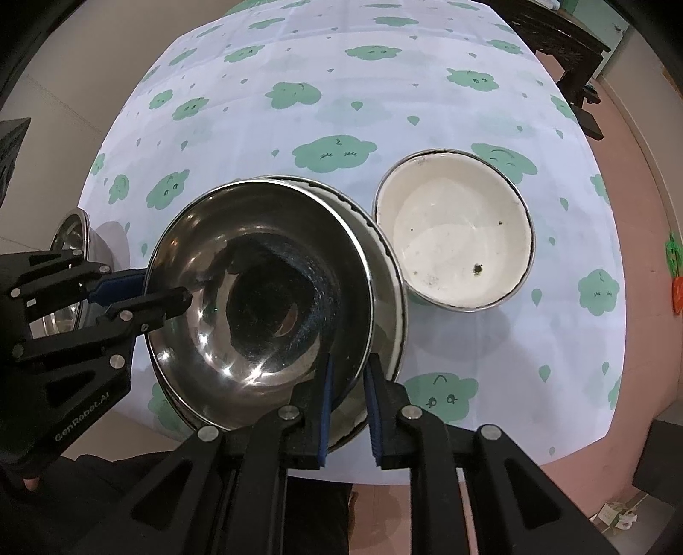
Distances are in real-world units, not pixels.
Euclidean distance point 172,110 to point 398,424: 44.6 cm
additional distance point 561,210 beyond point 302,261: 2.9 cm
relative depth point 511,409 wrt point 336,263: 3.1 cm
distance from camera to point 398,424: 7.4 cm
camera depth of point 176,463: 5.0 cm
spatial distance point 336,263 to point 176,463: 11.1 cm
depth to point 172,110: 25.1 cm
distance from point 302,261 to point 561,210: 23.8 cm
